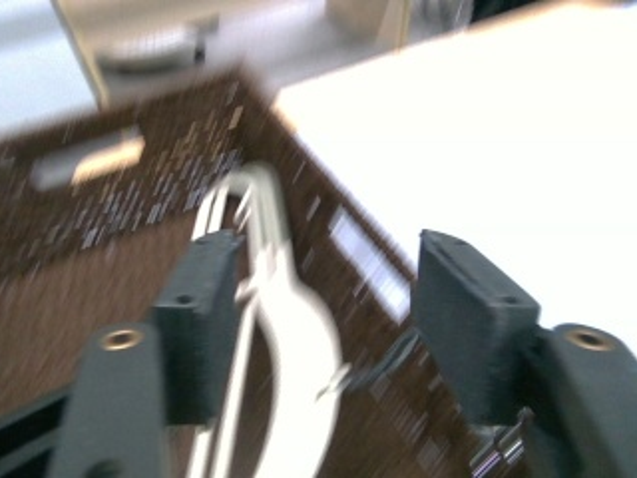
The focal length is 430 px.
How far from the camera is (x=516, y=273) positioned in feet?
1.104

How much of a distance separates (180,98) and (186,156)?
0.050m

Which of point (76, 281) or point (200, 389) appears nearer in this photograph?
point (200, 389)

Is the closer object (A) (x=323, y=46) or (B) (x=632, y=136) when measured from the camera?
(B) (x=632, y=136)

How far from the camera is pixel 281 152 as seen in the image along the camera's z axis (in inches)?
11.55

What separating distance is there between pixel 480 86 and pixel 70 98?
1233mm

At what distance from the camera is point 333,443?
0.255 metres

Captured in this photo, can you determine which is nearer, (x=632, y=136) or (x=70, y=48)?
(x=632, y=136)

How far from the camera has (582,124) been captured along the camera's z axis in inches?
18.03

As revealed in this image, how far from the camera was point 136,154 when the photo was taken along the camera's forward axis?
12.73 inches

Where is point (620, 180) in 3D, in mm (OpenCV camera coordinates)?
(265, -52, 403)

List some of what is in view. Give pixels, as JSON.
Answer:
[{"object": "cream hanger", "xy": [281, 329]}]

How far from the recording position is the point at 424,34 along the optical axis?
6.209 ft

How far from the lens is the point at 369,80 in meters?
0.524

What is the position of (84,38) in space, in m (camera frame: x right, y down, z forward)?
(-0.688, -0.590, 1.208)

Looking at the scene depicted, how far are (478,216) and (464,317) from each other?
31.6cm

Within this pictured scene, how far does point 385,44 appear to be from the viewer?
1873 mm
